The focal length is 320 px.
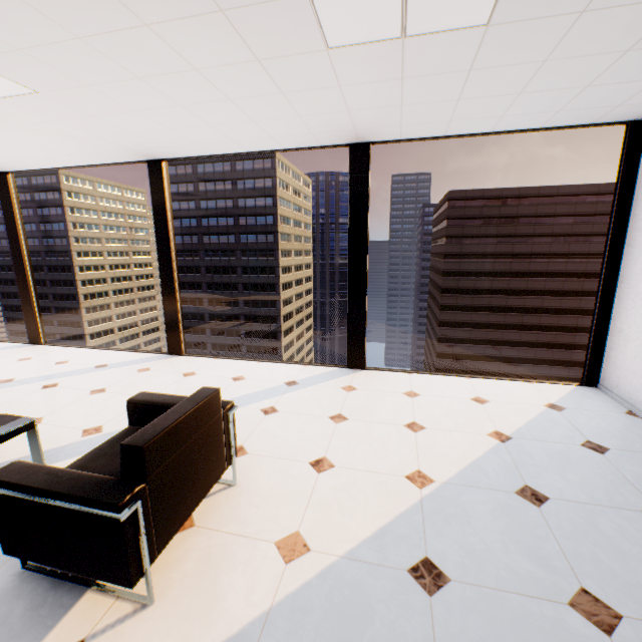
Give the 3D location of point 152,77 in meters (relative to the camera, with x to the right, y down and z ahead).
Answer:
(-1.31, -1.90, 2.51)

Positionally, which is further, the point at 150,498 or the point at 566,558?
the point at 566,558

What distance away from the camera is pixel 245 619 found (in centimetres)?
149

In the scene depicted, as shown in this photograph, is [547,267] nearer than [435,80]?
No

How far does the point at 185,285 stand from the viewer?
235ft

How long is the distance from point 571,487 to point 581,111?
3.46 meters

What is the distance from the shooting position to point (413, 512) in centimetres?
210

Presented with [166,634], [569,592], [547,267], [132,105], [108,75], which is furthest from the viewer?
[547,267]

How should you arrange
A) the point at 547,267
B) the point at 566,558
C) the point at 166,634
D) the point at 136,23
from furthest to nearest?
the point at 547,267, the point at 136,23, the point at 566,558, the point at 166,634

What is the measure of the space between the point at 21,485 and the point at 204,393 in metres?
0.90

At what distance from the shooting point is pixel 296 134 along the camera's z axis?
3.75 metres

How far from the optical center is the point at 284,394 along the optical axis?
3834 millimetres

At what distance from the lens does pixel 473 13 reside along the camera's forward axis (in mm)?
1852

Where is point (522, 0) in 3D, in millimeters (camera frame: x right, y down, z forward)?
(1101, -1755, 1758)

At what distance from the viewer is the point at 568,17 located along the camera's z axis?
6.19 ft

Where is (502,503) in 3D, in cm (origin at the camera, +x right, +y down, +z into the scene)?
(122, 123, 217)

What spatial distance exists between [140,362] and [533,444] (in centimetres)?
516

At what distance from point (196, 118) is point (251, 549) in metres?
3.78

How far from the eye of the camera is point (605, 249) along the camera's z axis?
3.74 metres

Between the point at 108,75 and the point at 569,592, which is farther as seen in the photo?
the point at 108,75

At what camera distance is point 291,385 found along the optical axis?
409cm

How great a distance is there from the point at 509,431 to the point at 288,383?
2.48 m

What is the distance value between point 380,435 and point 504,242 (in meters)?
60.7
